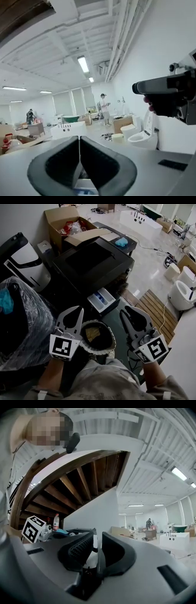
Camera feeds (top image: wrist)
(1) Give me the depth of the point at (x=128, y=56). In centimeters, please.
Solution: ~251.1 cm.
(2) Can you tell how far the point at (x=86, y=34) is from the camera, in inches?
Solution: ~68.3 in.
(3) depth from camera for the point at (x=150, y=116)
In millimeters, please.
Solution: ~1963 mm.
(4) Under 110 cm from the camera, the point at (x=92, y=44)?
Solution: No.
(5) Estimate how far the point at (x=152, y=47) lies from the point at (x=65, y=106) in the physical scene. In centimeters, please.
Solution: ~442.0 cm.
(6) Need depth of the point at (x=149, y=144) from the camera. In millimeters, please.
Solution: ~1867 mm.
